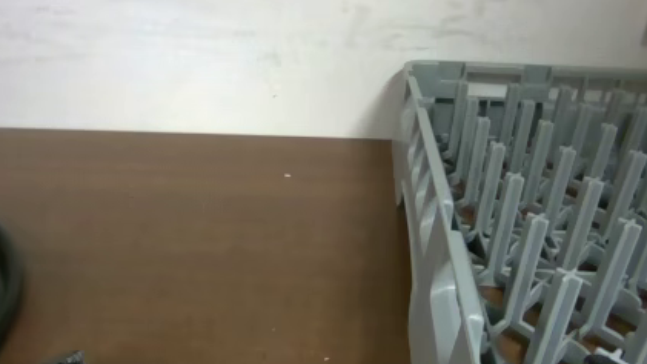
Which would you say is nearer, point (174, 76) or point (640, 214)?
point (640, 214)

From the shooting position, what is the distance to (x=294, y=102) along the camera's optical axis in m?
0.612

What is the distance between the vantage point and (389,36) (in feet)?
1.859

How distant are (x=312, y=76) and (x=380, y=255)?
0.876 ft

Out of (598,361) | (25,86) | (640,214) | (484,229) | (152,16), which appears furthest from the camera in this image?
(25,86)

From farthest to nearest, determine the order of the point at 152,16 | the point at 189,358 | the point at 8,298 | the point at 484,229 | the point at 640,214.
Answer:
the point at 152,16, the point at 640,214, the point at 484,229, the point at 8,298, the point at 189,358

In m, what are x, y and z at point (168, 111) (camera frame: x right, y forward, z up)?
(-0.194, 0.627, 0.088)

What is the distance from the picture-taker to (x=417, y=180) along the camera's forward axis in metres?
0.371

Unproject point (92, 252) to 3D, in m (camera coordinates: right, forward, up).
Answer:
(-0.191, 0.411, -0.059)

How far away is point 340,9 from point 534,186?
28.0cm

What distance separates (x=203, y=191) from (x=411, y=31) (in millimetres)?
289

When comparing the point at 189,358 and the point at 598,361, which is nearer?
the point at 598,361

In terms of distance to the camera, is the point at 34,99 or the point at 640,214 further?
the point at 34,99

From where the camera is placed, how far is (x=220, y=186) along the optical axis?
51.7 centimetres

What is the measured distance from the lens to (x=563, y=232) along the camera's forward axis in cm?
41.1

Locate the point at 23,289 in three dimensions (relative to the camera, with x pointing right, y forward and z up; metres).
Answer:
(-0.224, 0.369, -0.080)

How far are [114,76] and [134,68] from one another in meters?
0.029

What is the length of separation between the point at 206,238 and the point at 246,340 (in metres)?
0.129

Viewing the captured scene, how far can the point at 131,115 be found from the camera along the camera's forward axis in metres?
0.632

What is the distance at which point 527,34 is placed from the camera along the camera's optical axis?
0.556 m

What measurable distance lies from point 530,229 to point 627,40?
1.277 ft

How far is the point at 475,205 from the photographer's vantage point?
46.3 centimetres

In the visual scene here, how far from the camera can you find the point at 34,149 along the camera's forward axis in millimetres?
587
